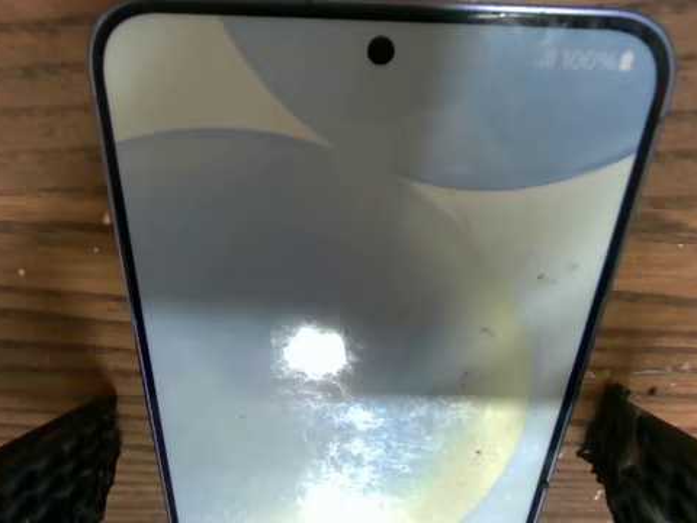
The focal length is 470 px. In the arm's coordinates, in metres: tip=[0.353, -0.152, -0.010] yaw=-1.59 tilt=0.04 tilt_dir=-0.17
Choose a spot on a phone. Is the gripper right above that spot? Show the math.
Phone: pixel (376, 159)
Going straight down, the gripper lands at: (336, 429)
Error right in the image ≈ 0.005 m
Error up in the image ≈ 0.055 m
Image right, in the arm's axes = (cos(yaw), sin(yaw)) = (cos(-1.59), sin(-1.59)) = (-0.019, -1.000)
Image up, in the arm's axes = (-sin(yaw), cos(yaw)) = (1.000, -0.019)
Move = error right × image right + error up × image up = 0.005 × (-0.019, -1.000) + 0.055 × (1.000, -0.019) = (0.055, -0.006) m
Target = tip + move = (0.353, -0.152) + (0.055, -0.006) = (0.408, -0.158) m
Length of the move = √(0.055² + (-0.006)²) = 0.055 m
Lined up (within 0.02 m)? 0.055 ≥ 0.02, so no
